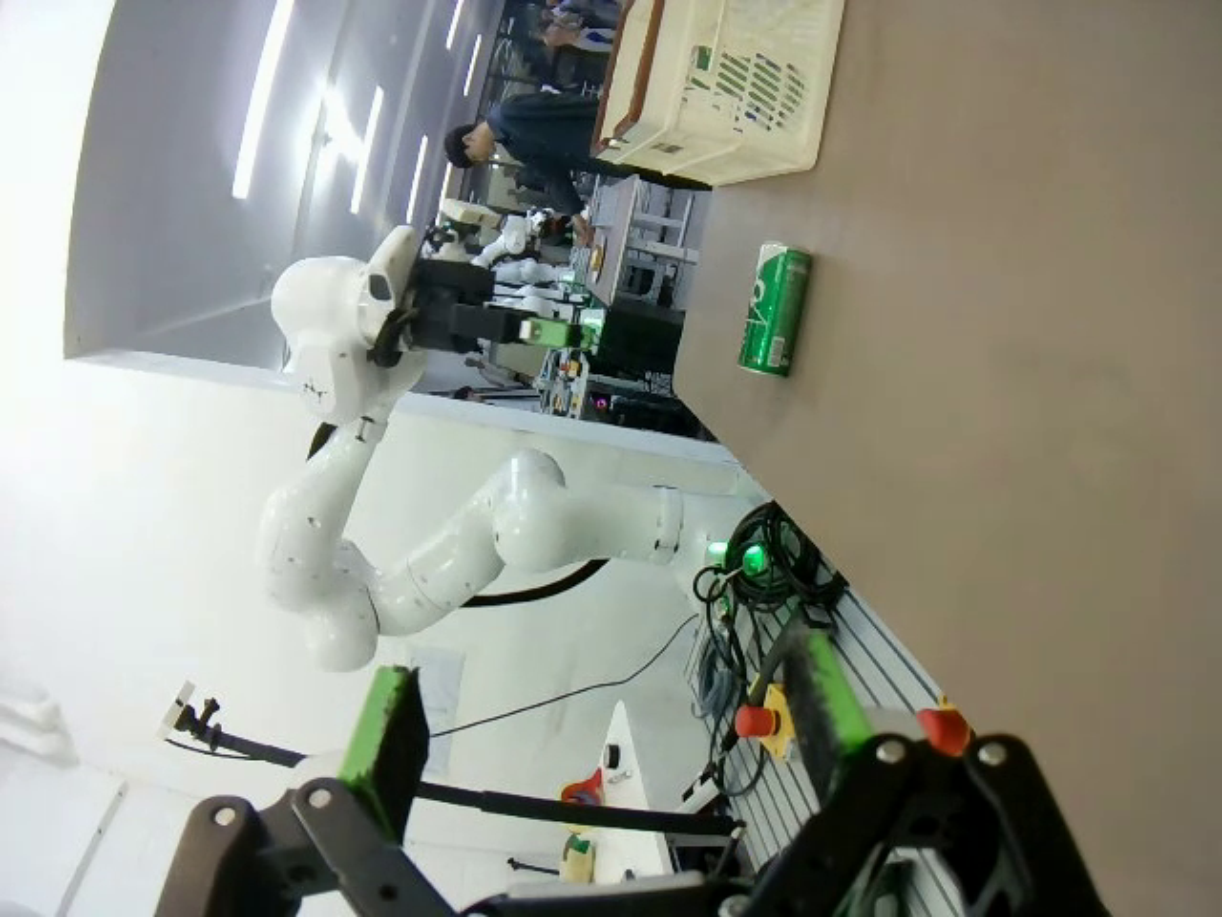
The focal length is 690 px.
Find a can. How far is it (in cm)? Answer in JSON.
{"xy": [776, 308], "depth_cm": 65.7}
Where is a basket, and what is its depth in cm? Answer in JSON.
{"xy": [736, 77], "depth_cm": 62.1}
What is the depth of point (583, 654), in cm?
204.8
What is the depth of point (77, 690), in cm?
190.3
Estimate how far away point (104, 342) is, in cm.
181.4
